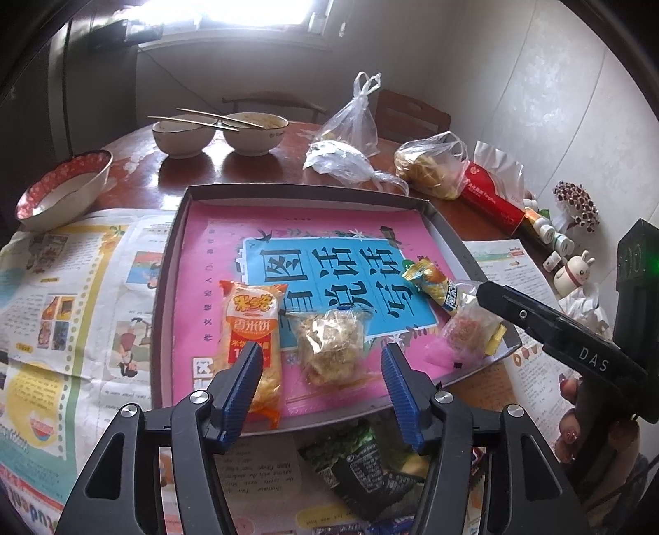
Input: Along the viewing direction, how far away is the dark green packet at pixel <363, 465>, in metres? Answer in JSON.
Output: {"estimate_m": 0.112}
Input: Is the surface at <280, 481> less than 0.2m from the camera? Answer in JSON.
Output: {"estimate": true}
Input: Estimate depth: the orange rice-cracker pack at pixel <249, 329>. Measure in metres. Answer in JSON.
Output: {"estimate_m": 0.151}
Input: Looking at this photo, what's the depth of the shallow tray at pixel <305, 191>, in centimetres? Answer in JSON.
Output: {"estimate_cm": 27.3}
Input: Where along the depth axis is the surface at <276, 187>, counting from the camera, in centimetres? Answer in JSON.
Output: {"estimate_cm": 25.8}
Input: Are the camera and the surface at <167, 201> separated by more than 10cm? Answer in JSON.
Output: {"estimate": true}
